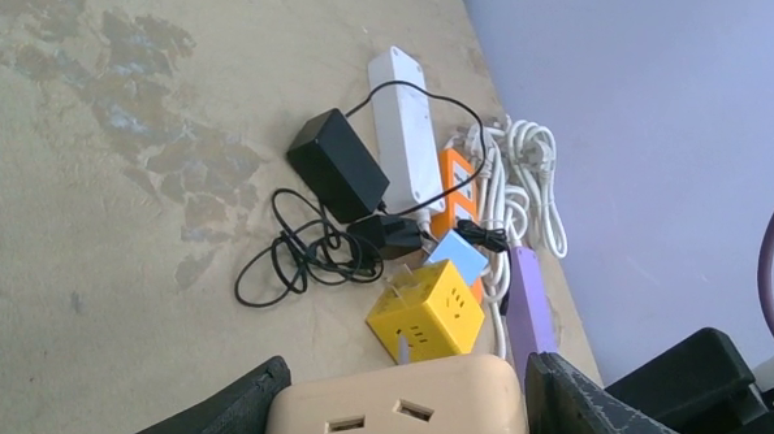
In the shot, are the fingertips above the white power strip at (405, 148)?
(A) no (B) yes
A
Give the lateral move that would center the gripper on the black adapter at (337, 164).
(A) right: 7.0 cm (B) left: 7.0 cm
B
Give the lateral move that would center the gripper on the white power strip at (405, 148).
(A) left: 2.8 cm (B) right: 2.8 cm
A
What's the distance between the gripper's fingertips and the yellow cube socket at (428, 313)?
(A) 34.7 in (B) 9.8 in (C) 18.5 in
B
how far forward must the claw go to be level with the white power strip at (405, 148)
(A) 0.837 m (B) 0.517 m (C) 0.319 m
C
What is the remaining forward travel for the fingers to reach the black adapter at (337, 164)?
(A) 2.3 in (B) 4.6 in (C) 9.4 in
C
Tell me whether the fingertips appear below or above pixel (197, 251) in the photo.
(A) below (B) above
A
